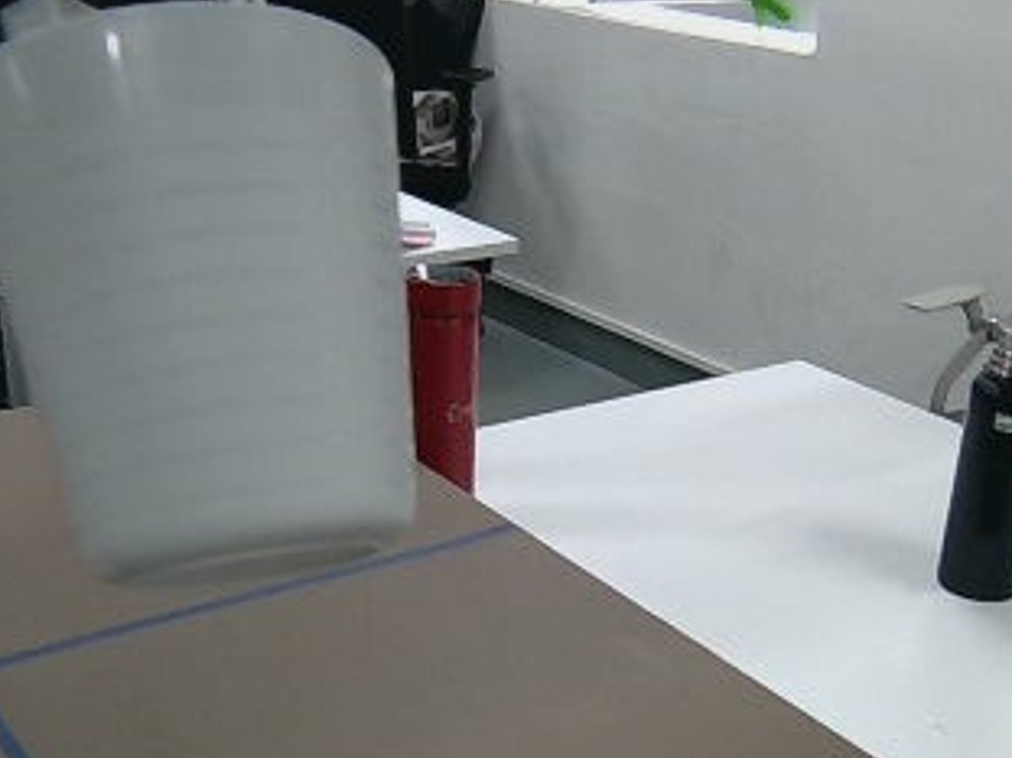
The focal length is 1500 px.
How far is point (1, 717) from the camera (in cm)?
84.6
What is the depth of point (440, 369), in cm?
125.3
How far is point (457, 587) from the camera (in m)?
1.012
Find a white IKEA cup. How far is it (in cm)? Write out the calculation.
Pixel: (177, 164)
Opposite edges: (160, 3), (226, 572)
Size in pixels = sqrt((226 - 160)^2 + (572 - 3)^2) = 573 px
Real size ≈ 10.5 cm
Depth = focal length * real size / size in pixels = 1500 * 10.5 / 573 = 27.5 cm
